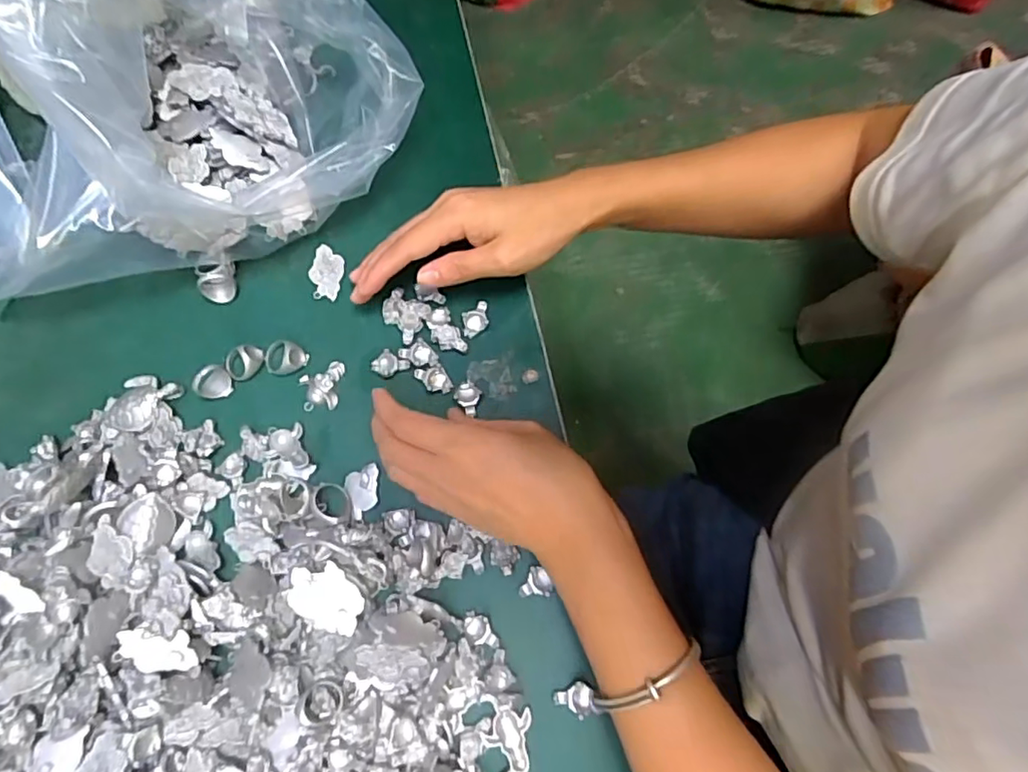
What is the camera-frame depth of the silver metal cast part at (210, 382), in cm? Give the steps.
Edge pixels: (191, 384), (233, 384)
Actual size parallel to the image plane ~ 2.7 cm
Size in the image = 233 - 191 = 42 px
Focal length ~ 590 px
Distance from the camera = focal length * actual size / size in the image = 590 * 2.7 / 42 = 37.9 cm
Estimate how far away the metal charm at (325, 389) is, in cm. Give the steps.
Edge pixels: (331, 362), (331, 410)
Actual size parallel to the image plane ~ 3.1 cm
Size in the image = 410 - 362 = 48 px
Distance from the camera = focal length * actual size / size in the image = 590 * 3.1 / 48 = 38.1 cm
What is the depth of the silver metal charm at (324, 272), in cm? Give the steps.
Edge pixels: (329, 246), (315, 298)
Actual size parallel to the image plane ~ 3.7 cm
Size in the image = sqrt((329 - 315)**2 + (298 - 246)**2) = 54 px
Distance from the camera = focal length * actual size / size in the image = 590 * 3.7 / 54 = 40.4 cm
